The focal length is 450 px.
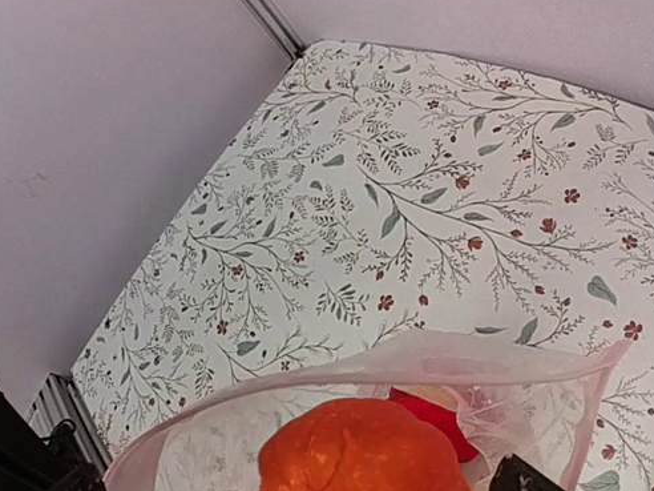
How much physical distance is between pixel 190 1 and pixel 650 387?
2.475 ft

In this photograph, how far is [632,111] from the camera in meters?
0.40

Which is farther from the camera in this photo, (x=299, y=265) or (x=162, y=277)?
(x=162, y=277)

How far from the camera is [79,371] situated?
636 millimetres

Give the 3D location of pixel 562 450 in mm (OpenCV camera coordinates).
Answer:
(189, 158, 301)

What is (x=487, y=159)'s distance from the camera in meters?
0.46

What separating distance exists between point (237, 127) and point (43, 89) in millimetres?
339

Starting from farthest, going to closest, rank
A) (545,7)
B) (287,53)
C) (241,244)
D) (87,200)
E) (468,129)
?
1. (287,53)
2. (87,200)
3. (241,244)
4. (468,129)
5. (545,7)

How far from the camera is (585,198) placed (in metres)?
0.39

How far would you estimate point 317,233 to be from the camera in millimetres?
526

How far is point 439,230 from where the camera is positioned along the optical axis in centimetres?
45.0

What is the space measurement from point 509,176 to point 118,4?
56.6 centimetres

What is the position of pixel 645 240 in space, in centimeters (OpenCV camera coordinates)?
(28.6, -0.7, 33.9)

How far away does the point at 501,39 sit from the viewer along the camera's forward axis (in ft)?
1.57

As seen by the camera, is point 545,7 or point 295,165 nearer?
point 545,7

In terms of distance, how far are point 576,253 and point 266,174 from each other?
0.41 metres

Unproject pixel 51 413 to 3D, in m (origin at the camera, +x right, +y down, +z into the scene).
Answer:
(-0.462, 0.283, 0.629)

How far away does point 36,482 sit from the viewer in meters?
0.10

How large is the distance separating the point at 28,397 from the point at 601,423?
0.85m

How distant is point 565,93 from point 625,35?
0.11 meters

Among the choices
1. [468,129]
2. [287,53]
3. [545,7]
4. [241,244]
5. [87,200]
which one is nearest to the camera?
[545,7]

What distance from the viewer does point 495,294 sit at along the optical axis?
391 mm

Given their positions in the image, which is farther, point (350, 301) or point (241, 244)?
point (241, 244)
